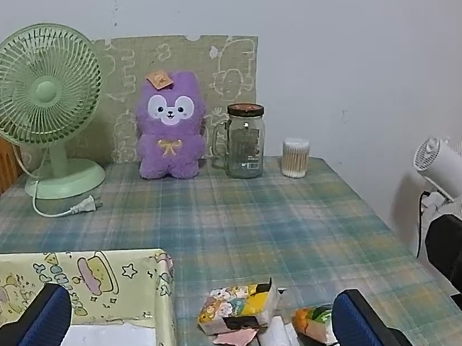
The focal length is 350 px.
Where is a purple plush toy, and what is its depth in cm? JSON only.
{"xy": [169, 115], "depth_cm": 66.2}
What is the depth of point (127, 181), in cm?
68.7
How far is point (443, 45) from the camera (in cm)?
70.0
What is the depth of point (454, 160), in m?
0.636
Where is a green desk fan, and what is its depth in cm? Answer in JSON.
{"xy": [41, 82], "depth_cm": 48.8}
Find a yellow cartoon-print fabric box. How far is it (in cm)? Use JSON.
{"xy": [112, 286], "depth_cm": 30.7}
